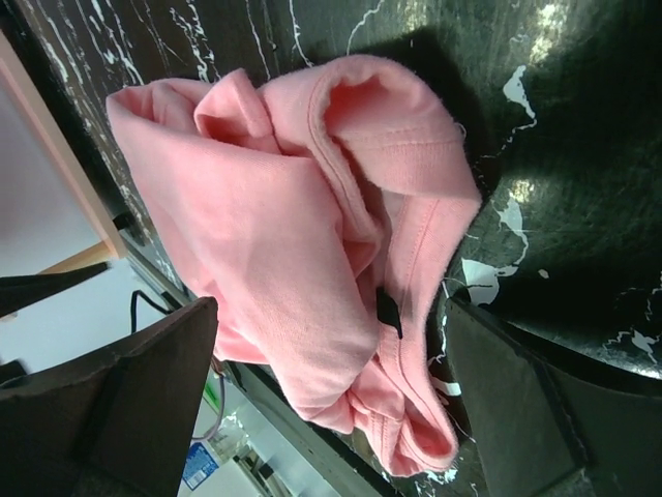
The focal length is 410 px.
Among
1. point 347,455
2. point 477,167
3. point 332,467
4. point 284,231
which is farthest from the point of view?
point 332,467

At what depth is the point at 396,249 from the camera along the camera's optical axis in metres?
0.14

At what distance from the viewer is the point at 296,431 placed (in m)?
0.47

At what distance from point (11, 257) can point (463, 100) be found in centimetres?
79.4

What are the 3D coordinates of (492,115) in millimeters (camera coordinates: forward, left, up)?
(100, -39, 34)

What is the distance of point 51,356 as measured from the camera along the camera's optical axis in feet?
2.48

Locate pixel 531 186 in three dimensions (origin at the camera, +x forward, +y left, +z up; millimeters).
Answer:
(103, -50, 17)

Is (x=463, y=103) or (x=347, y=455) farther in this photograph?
(x=347, y=455)

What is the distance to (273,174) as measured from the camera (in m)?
0.13

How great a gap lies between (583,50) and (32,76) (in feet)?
2.07

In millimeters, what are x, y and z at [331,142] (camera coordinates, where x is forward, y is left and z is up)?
(115, 1, 31)

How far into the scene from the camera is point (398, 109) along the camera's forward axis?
0.337ft

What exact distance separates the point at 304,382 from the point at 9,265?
2.342 feet

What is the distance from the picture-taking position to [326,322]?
15.2cm

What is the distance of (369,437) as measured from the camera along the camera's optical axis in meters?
0.23

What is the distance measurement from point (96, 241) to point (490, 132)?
2.626 feet

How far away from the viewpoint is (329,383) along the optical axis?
0.17m

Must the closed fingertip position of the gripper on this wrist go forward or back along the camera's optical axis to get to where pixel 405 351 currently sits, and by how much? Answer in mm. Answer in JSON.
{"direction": "forward", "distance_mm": 21}

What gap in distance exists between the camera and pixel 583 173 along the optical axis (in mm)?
92

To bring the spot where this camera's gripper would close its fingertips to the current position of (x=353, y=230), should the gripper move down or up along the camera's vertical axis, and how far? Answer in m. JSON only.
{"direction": "up", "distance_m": 0.027}

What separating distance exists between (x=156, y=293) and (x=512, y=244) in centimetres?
69.0

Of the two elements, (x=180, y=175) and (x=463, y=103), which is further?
(x=180, y=175)

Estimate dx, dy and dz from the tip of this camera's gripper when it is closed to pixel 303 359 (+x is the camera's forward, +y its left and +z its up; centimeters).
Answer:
(1.9, 1.1, -2.5)

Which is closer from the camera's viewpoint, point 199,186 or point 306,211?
point 306,211

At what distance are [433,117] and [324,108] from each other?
0.03 m

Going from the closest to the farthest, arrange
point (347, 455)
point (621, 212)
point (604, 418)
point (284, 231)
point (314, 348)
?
point (604, 418) → point (621, 212) → point (284, 231) → point (314, 348) → point (347, 455)

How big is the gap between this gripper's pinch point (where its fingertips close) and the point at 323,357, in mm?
27
